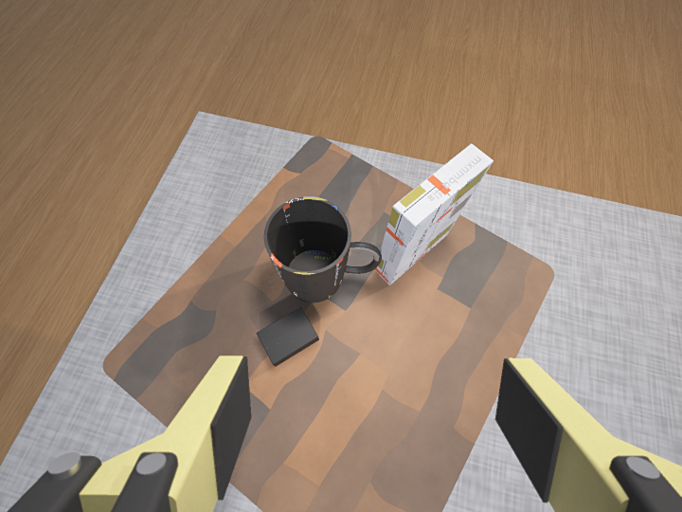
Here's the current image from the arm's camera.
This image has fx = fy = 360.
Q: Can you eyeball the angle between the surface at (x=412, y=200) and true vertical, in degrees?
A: 90
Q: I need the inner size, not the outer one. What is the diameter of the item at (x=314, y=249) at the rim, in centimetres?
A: 9
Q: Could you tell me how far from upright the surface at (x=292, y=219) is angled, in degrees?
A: 2
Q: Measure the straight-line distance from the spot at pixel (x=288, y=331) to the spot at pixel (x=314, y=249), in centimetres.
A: 13
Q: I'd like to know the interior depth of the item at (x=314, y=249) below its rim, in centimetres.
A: 12
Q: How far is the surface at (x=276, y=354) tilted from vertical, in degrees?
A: 89
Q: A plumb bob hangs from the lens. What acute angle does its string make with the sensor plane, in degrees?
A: 66
